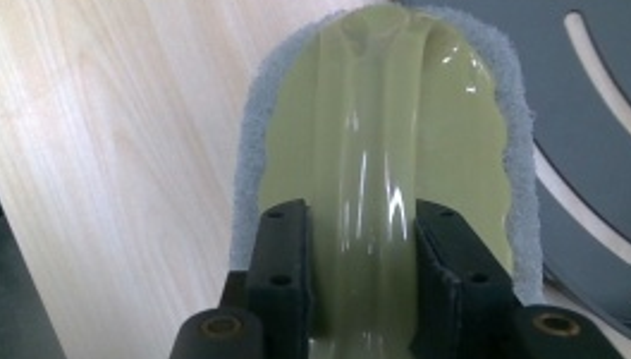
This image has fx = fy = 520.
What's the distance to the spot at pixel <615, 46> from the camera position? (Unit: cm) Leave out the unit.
22.1
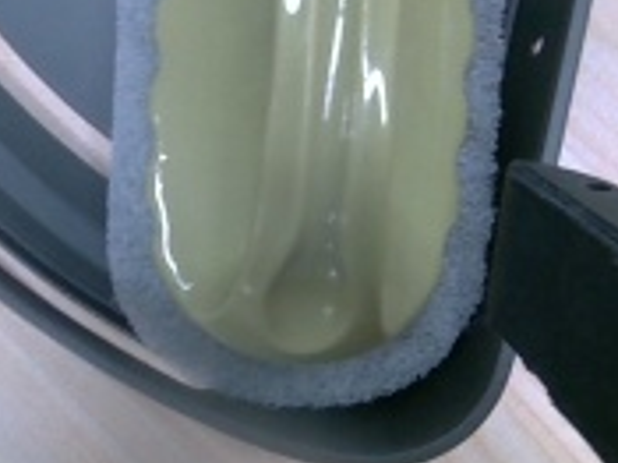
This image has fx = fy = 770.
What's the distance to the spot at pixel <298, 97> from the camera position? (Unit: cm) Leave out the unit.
13.7
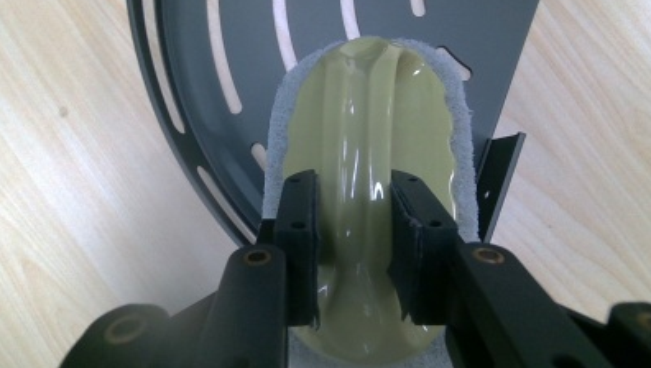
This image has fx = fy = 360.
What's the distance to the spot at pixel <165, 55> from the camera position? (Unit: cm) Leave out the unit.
21.0
